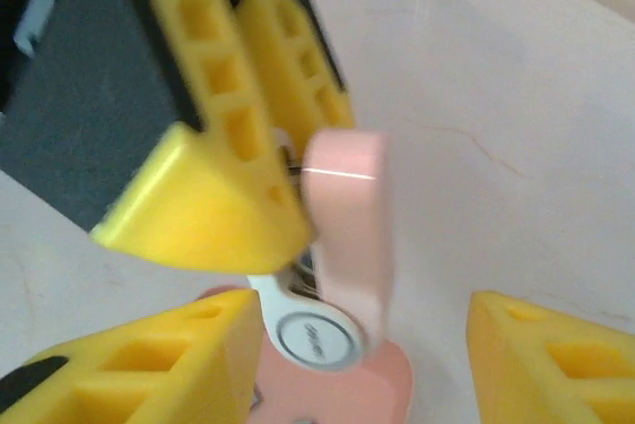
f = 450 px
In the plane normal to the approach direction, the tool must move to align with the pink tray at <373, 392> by 0 inches right and 6 inches down.
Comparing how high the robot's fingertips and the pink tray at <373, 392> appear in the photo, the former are higher.
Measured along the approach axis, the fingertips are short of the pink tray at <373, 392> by 4 inches.
